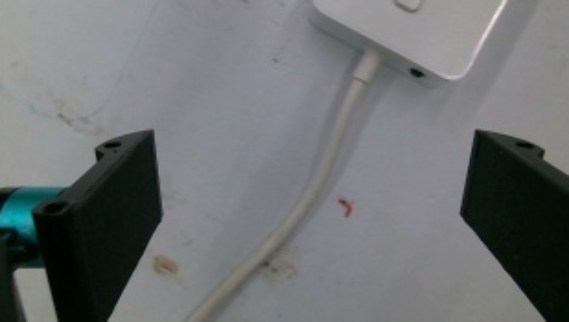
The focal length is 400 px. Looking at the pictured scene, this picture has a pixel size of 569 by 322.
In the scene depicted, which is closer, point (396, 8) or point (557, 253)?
point (557, 253)

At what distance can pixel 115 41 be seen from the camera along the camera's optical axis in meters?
0.228

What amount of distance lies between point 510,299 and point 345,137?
0.441ft

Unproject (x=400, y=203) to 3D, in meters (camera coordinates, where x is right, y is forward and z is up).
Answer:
(0.066, 0.232, -0.024)

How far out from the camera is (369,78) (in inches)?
8.33

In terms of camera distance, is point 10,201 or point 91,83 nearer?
point 10,201

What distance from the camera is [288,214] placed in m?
0.233

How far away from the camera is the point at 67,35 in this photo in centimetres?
22.8

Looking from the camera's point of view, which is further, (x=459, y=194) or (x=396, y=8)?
(x=459, y=194)

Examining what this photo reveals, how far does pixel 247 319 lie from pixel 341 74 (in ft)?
0.505

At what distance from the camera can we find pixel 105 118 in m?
0.232

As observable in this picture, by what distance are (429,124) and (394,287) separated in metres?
0.097

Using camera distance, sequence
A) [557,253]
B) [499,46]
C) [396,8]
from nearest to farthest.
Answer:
[557,253] → [396,8] → [499,46]

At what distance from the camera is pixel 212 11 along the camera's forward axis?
0.225m

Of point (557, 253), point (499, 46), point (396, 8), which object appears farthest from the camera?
point (499, 46)

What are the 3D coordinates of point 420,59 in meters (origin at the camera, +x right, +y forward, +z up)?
(0.067, 0.196, 0.050)

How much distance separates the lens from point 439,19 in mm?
194

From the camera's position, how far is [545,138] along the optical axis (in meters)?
0.226

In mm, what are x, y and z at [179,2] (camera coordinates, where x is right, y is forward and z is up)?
(-60, 225, 91)

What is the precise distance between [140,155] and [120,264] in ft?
0.088

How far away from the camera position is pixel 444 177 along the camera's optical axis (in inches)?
9.04

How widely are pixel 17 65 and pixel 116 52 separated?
6.1 cm

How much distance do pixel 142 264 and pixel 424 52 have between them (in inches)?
7.74
